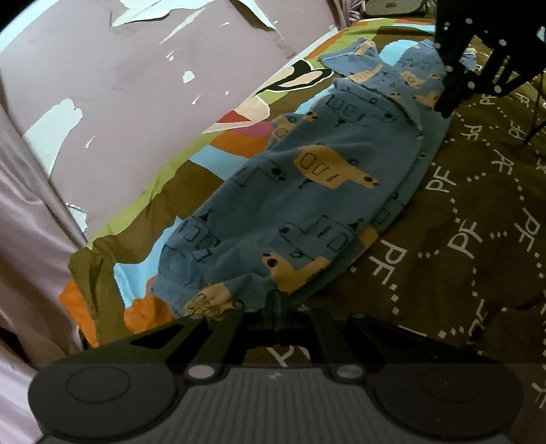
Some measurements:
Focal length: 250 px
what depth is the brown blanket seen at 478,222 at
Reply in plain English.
From the viewpoint of this photo, the brown blanket seen at 478,222 is 0.151 m away.

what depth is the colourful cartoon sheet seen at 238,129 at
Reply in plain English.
From the viewpoint of this photo, the colourful cartoon sheet seen at 238,129 is 0.371 m away.

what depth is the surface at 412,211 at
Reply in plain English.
From the viewpoint of this photo, the surface at 412,211 is 0.190 m away.

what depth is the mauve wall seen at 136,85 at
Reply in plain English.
From the viewpoint of this photo, the mauve wall seen at 136,85 is 0.332 m away.

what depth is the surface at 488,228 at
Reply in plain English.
From the viewpoint of this photo, the surface at 488,228 is 0.144 m away.

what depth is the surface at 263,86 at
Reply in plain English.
From the viewpoint of this photo, the surface at 263,86 is 0.453 m away.

